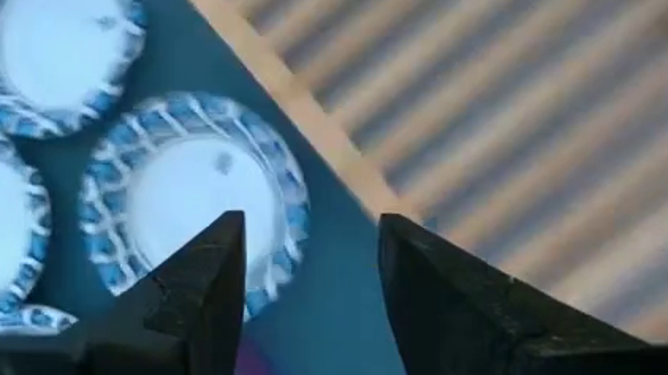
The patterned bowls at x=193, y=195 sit 33.2 cm from the gripper's fingertips.
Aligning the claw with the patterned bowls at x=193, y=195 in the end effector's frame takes 6.8 cm to the left and 13.6 cm down.
